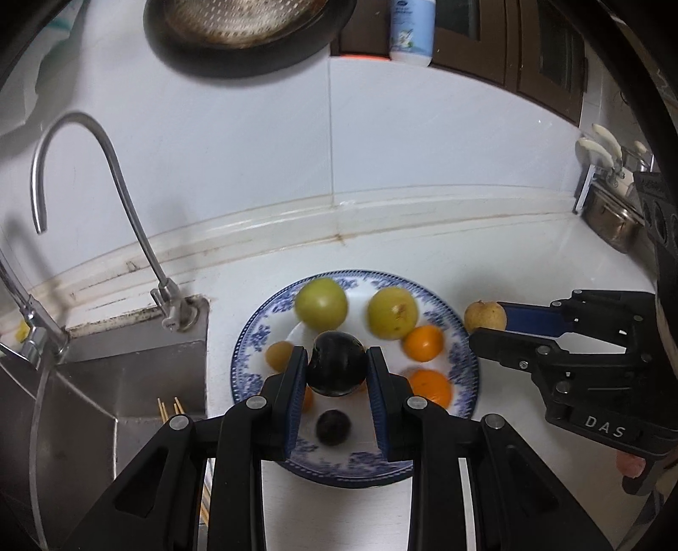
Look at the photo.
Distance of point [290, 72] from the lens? 8.2 inches
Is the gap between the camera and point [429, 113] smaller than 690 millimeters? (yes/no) yes
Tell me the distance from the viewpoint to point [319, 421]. 6.6 inches
